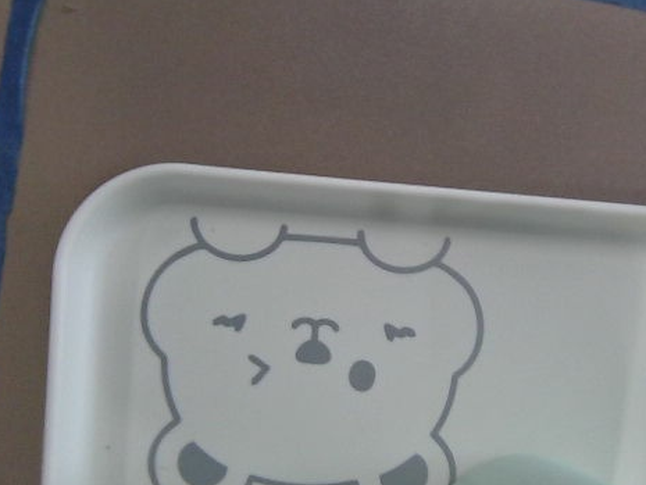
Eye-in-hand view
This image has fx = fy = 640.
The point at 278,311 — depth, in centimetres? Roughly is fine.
19 cm
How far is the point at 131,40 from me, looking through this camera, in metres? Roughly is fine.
0.20 m
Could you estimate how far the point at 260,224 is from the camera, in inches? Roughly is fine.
8 in
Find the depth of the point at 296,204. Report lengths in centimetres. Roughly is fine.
19 cm
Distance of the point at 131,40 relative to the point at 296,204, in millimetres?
69 mm
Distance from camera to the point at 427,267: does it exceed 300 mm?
No
